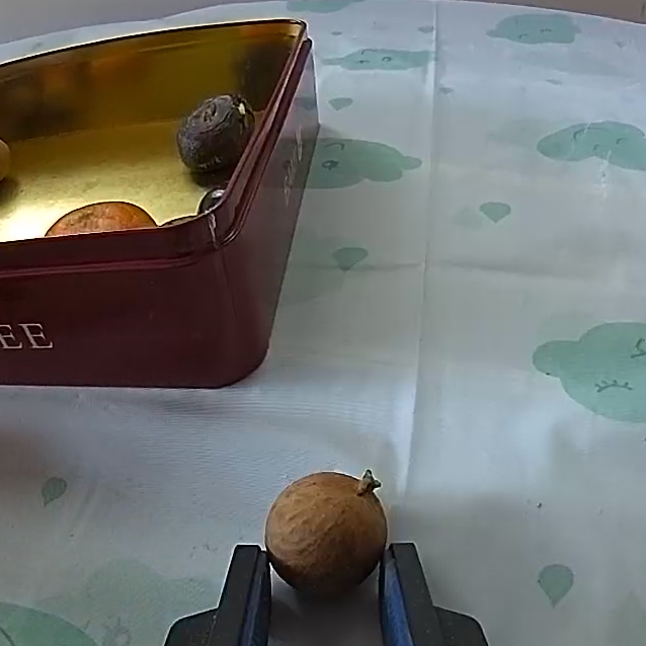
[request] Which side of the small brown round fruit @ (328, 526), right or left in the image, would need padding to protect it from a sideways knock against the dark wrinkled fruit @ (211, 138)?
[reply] left
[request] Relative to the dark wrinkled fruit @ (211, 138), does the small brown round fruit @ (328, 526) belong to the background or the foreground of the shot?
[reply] the foreground
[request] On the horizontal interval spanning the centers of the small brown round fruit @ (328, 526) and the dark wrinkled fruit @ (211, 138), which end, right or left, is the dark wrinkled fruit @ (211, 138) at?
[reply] left
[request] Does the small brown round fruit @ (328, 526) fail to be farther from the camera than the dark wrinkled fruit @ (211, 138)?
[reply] yes
